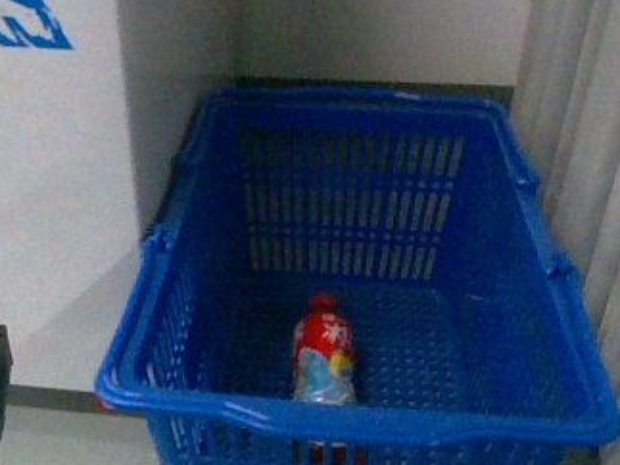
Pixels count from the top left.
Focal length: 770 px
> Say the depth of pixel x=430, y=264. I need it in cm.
94.6
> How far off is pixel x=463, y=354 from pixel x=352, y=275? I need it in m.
0.180
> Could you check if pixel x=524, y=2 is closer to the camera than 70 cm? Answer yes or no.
no
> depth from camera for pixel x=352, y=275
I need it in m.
0.957
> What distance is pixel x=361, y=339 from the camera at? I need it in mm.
874
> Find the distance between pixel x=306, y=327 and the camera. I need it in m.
0.823
